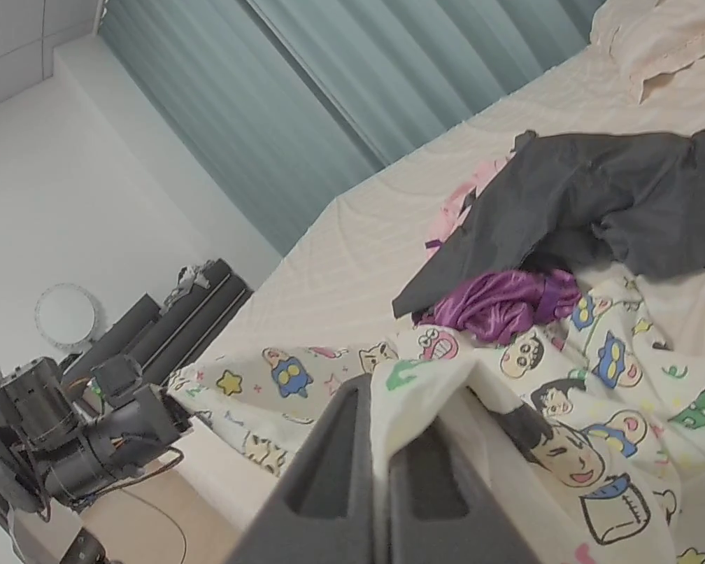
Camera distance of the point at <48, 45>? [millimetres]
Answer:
Maybe 2066 millimetres.
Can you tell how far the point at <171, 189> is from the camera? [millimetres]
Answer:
Its depth is about 2746 millimetres.
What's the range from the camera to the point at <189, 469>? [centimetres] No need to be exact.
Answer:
Roughly 76 centimetres from the viewpoint.
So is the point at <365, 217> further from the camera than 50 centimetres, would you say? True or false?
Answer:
true
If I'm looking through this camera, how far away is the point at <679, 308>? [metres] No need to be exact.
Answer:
Estimated at 0.27 metres.
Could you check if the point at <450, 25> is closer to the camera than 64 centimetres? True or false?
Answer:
false
